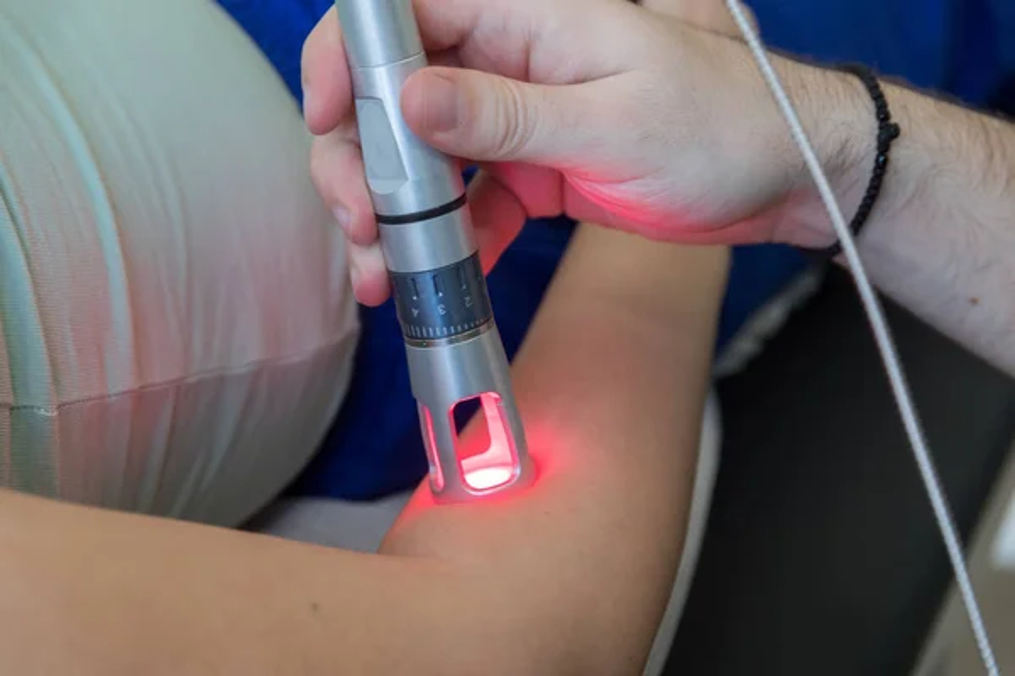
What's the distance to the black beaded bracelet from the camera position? around 473 mm
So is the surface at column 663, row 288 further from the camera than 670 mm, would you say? no
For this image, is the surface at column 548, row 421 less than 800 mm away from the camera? yes
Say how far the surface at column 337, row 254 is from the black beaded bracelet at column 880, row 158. around 186 mm
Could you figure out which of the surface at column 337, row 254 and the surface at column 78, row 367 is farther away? the surface at column 337, row 254
